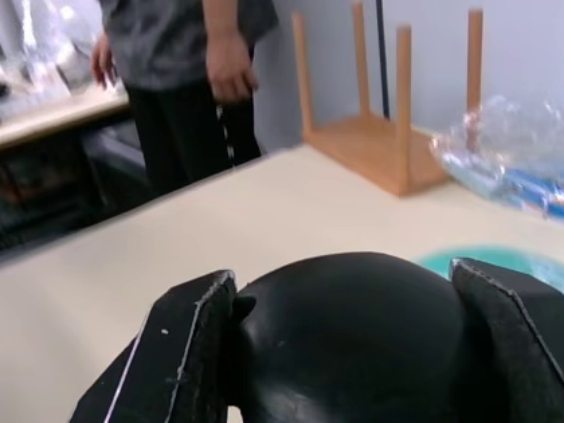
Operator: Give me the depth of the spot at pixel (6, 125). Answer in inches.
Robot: 55.5
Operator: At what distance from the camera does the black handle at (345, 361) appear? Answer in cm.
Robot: 7.3
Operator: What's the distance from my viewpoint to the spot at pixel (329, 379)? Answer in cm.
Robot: 7.2
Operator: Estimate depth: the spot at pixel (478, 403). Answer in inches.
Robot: 2.9
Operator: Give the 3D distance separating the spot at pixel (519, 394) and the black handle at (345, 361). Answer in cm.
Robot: 2.4
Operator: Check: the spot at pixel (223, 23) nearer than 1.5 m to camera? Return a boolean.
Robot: true
